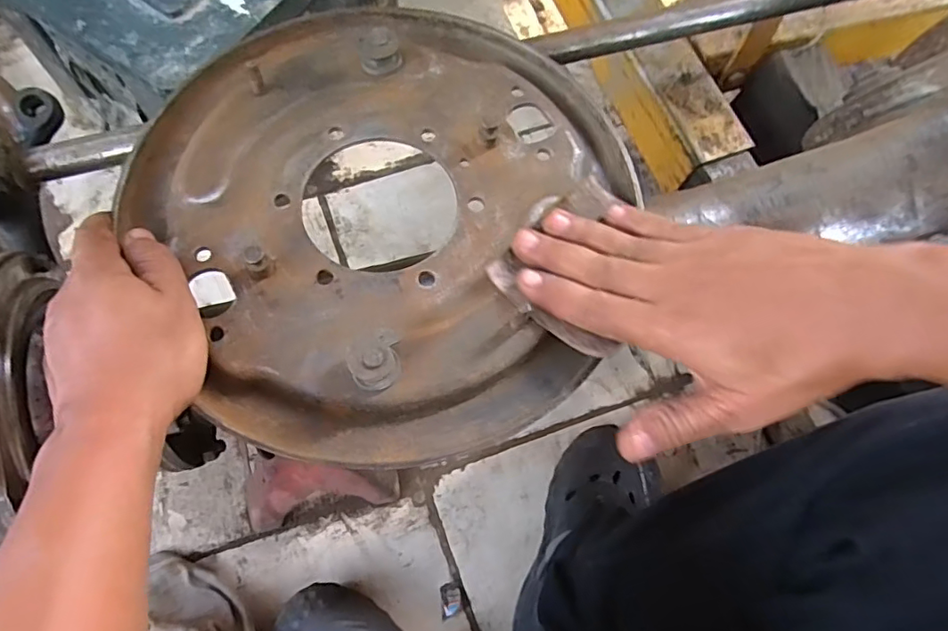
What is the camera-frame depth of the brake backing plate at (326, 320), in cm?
32.3
